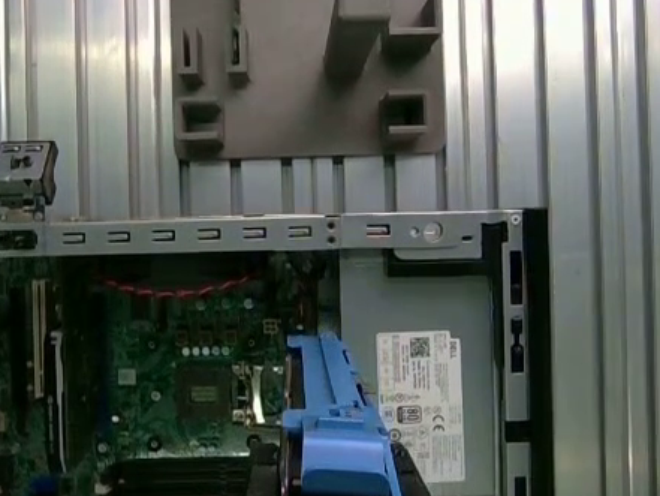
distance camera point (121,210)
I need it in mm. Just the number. 445
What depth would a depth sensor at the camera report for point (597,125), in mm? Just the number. 466
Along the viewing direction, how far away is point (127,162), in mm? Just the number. 444
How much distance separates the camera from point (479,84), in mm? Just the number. 460
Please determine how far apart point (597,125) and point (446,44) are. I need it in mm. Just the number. 133
